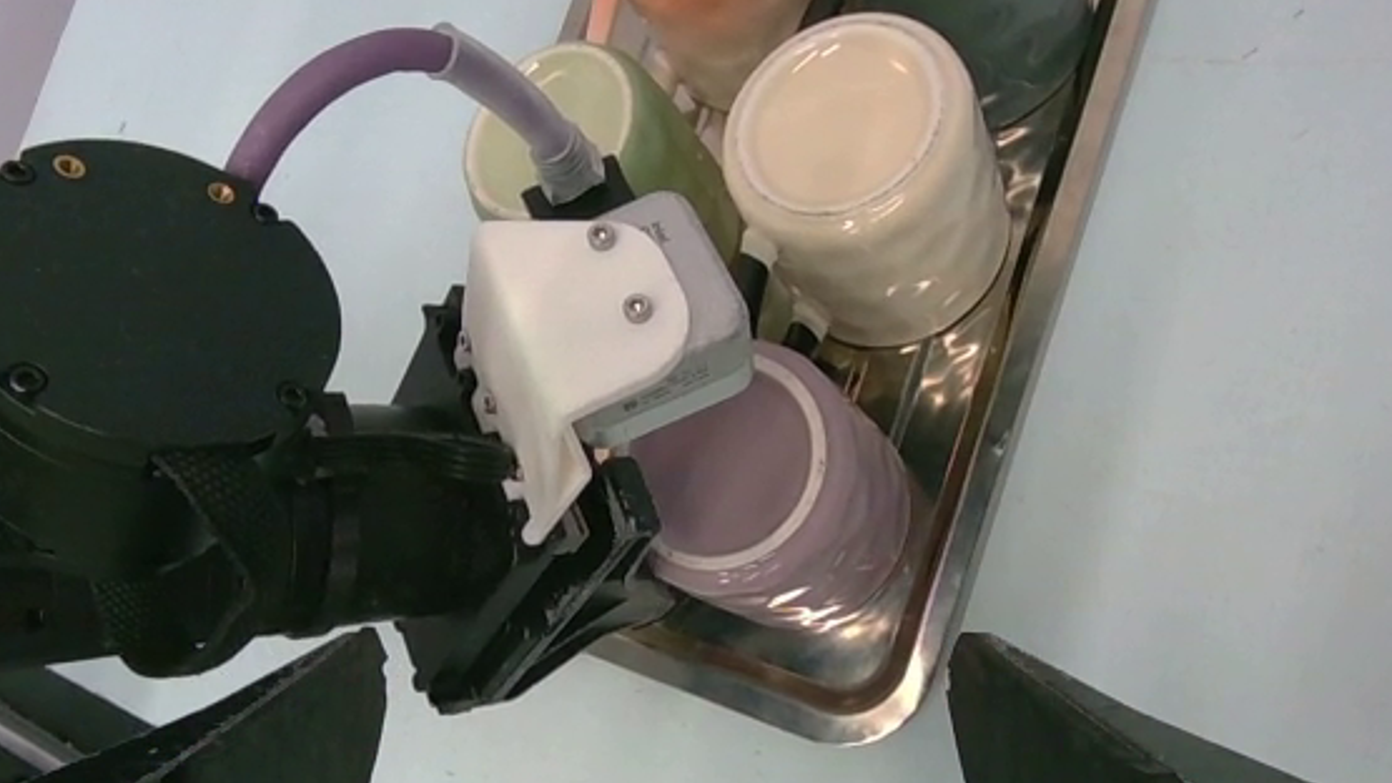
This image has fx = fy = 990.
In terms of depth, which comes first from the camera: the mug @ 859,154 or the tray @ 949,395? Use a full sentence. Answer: Weighing the mug @ 859,154 against the tray @ 949,395 for camera distance, the nearer is the mug.
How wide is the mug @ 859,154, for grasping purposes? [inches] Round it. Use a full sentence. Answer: For the mug @ 859,154, the width is 3 inches.
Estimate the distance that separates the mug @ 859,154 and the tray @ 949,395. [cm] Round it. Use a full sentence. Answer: In the real scene, the mug @ 859,154 and the tray @ 949,395 are separated by 10 centimetres, point to point.
